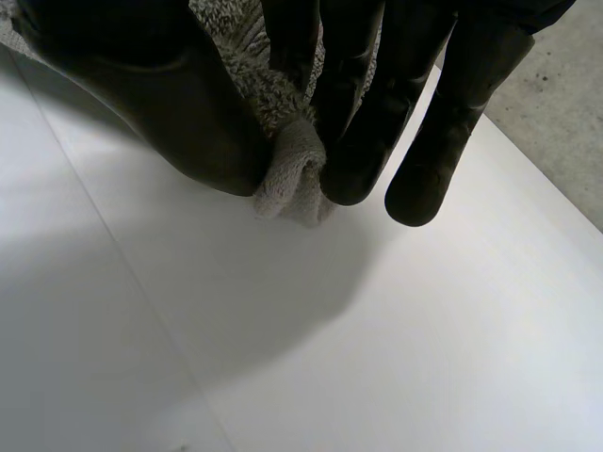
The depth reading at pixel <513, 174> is 41.4 cm.
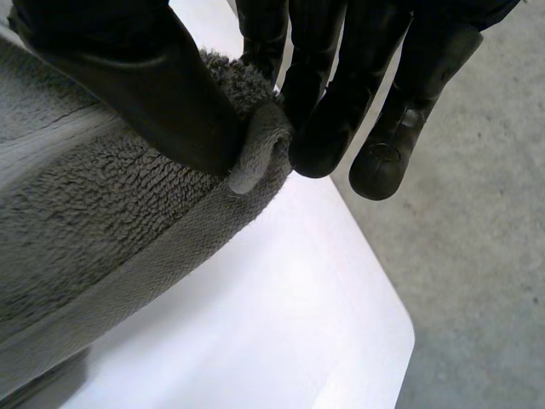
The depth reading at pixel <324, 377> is 42.1 cm.
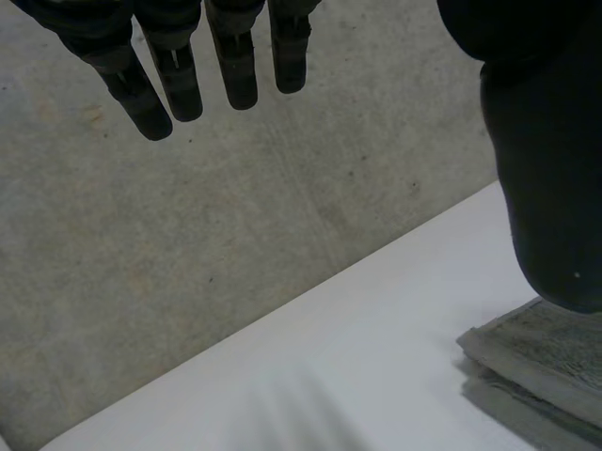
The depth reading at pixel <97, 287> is 56.4 cm.
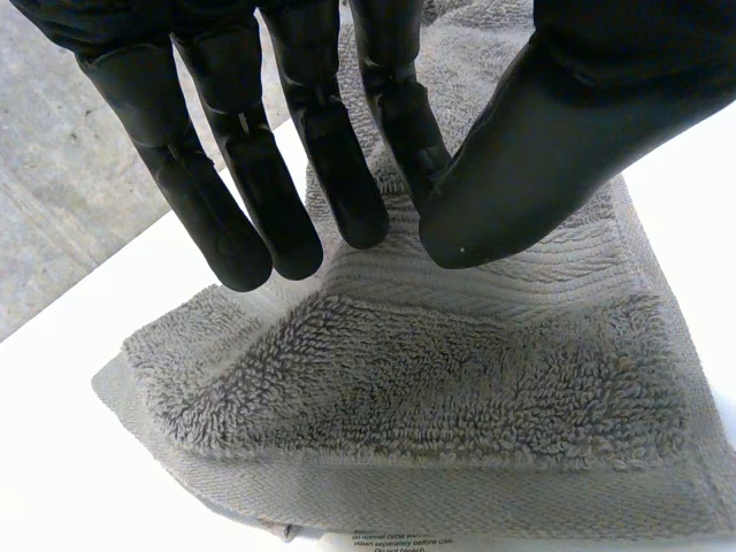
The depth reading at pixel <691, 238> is 35.6 cm.
